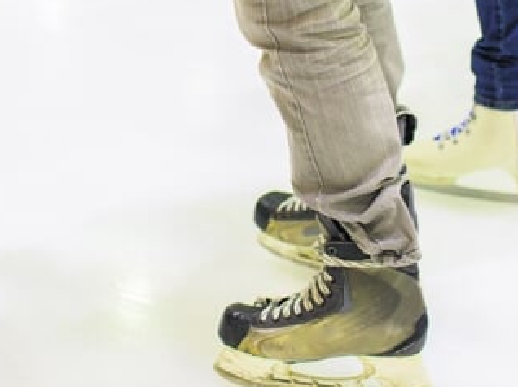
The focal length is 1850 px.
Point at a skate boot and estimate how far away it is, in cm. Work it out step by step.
Pixel: (334, 332)
Edges: (223, 345), (425, 322)
Size in the image = sqrt((425 - 223)^2 + (345 - 322)^2) = 203 px
True size: about 28.5 cm
Depth = focal length * true size / size in the image = 1850 * 28.5 / 203 = 259.7 cm
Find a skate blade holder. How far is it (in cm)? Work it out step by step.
Pixel: (334, 378)
Edges: (214, 368), (430, 386)
Size in the image = sqrt((430 - 214)^2 + (386 - 368)^2) = 217 px
True size: about 30.8 cm
Depth = focal length * true size / size in the image = 1850 * 30.8 / 217 = 262.6 cm
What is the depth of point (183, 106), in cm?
347.1
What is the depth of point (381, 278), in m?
2.56
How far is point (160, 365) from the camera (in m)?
2.68
